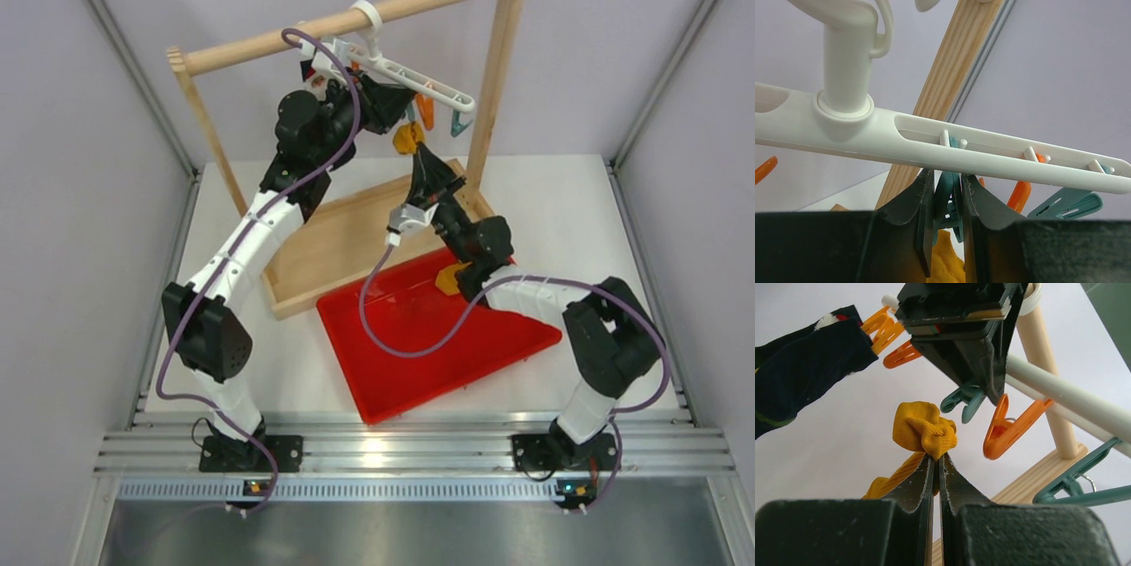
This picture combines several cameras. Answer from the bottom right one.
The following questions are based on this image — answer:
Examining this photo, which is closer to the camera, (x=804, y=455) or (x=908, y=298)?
(x=908, y=298)

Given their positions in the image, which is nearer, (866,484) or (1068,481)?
(1068,481)

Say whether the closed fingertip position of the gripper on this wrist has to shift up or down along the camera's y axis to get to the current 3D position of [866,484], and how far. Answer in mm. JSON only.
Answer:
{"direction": "down", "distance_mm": 100}

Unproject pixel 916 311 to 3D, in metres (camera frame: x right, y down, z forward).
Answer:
(-0.017, -0.072, 0.144)

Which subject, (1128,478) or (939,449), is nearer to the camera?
(939,449)

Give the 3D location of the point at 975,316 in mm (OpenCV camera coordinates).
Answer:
(18, -59, 123)

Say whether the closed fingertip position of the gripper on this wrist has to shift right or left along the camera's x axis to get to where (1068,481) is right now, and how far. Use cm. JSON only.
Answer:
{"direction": "right", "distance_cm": 8.0}

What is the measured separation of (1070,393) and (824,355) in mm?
242

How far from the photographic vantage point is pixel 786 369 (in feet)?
0.797

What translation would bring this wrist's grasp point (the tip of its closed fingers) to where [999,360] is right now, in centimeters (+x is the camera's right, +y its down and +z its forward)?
(4.6, -7.0, 2.4)

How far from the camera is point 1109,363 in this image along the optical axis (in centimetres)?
57.4

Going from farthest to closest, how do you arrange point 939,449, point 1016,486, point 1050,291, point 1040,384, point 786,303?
point 1050,291, point 786,303, point 1016,486, point 1040,384, point 939,449

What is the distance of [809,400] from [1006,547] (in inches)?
11.34

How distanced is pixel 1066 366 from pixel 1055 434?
30.5cm

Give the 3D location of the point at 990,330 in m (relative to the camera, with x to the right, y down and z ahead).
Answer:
(0.026, -0.054, 0.128)

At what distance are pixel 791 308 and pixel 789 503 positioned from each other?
0.569 metres

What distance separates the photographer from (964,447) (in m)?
0.516

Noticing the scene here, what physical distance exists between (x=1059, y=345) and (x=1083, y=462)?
1.617ft

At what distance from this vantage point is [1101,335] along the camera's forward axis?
56.7 centimetres

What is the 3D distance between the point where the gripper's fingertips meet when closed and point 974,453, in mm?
379

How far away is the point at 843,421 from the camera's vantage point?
1.554ft

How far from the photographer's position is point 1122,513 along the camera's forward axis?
49.6 cm

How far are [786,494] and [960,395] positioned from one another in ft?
1.472

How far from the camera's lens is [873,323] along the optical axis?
0.289m

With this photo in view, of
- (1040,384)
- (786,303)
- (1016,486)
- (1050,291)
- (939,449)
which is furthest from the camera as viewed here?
(1050,291)

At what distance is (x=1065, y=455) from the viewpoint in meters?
0.340

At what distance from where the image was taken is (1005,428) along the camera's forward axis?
16.4 cm
